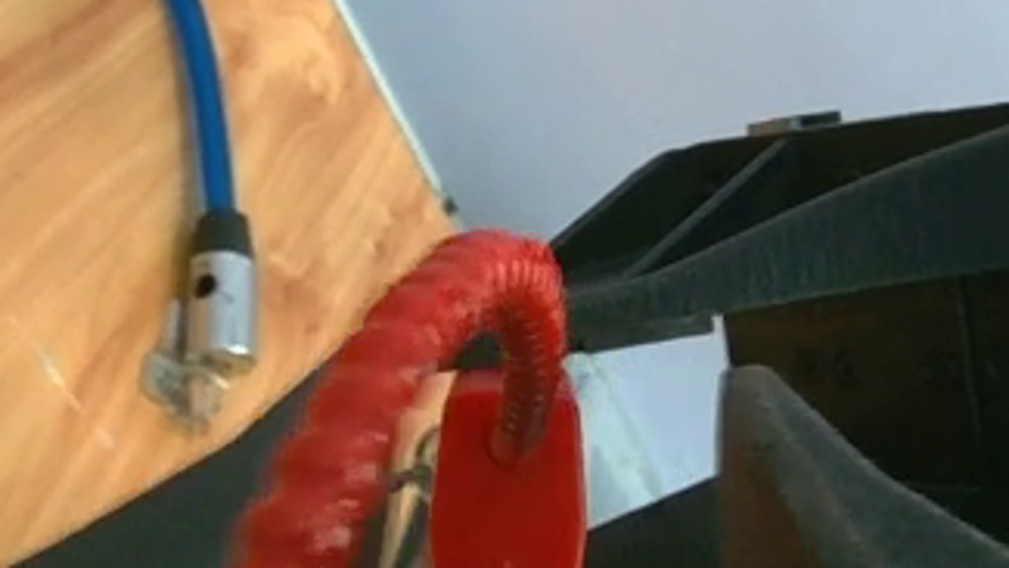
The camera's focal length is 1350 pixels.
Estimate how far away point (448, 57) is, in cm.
76.9
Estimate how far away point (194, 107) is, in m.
0.522
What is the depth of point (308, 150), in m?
0.605
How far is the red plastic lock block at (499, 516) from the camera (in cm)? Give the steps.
True size ≈ 1.8 cm
Edges: (433, 516), (585, 516)
Size in the image = 585 - 433 = 152 px
Distance from the camera = focal length * true size / size in the image = 1350 * 1.8 / 152 = 16.0 cm
